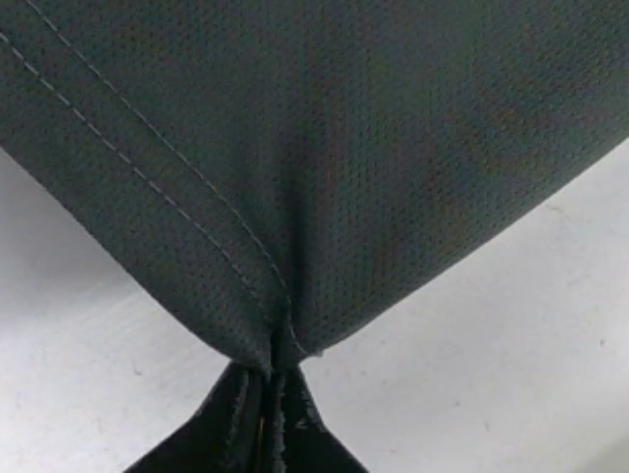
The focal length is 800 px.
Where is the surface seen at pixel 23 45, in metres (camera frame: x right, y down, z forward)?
(-0.049, -0.032, 0.134)

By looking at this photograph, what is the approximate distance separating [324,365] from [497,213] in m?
0.06

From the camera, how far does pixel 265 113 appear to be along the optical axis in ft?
0.49

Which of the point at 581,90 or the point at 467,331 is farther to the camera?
the point at 467,331

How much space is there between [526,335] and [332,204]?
0.251 ft

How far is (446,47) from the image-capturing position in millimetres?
154

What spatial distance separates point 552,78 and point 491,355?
76mm

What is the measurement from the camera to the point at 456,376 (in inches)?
8.07

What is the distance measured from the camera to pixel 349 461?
0.09m

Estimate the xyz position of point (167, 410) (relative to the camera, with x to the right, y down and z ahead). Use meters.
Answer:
(-0.034, 0.041, 0.185)

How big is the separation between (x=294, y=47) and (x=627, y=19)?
0.07 metres

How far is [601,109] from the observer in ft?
0.55

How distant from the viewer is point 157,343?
17.4cm

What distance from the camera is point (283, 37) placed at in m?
0.14

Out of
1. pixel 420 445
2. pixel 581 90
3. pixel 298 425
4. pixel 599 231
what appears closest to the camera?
pixel 298 425

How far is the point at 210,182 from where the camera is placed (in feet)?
0.50

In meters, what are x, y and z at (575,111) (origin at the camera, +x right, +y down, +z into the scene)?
(0.053, -0.025, 0.164)

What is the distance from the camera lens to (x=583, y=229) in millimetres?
191

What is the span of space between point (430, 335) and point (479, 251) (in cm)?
2.5

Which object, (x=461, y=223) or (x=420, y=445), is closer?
(x=461, y=223)

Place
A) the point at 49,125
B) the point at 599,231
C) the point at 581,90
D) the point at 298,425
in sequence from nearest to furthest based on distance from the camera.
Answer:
the point at 298,425, the point at 49,125, the point at 581,90, the point at 599,231

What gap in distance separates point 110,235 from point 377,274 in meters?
0.05

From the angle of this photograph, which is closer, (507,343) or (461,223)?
(461,223)
